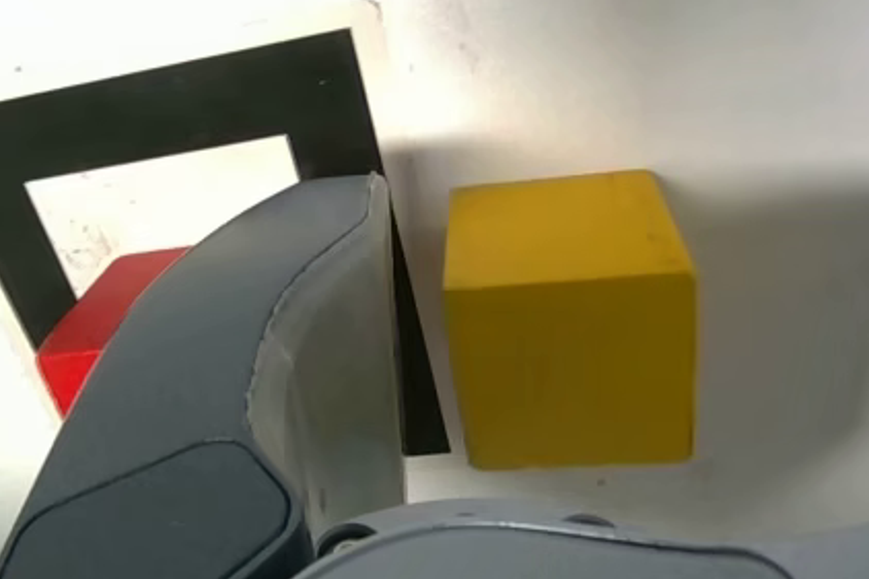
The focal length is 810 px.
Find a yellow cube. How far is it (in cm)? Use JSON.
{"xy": [569, 316], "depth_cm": 12.6}
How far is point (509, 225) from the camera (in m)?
0.144
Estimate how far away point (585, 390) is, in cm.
13.1
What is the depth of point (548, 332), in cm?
12.7
